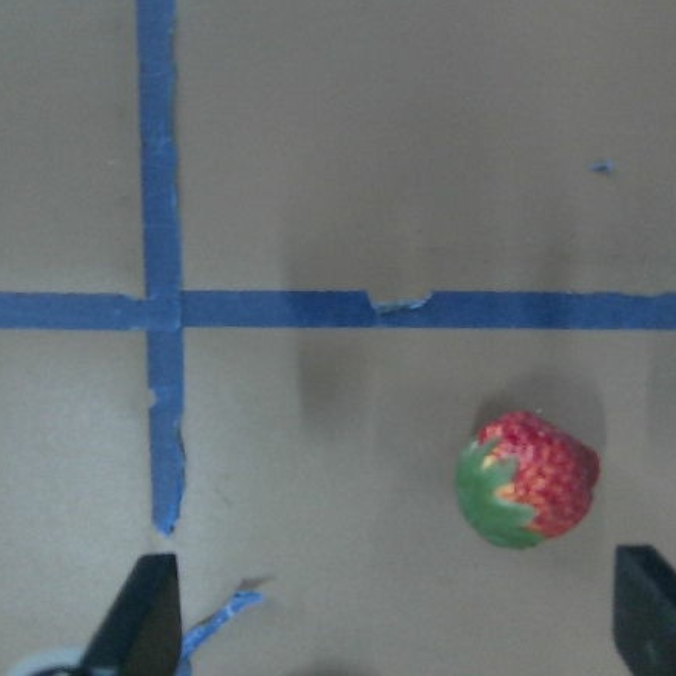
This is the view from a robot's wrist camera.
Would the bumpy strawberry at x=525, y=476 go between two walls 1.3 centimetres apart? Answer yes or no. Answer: No
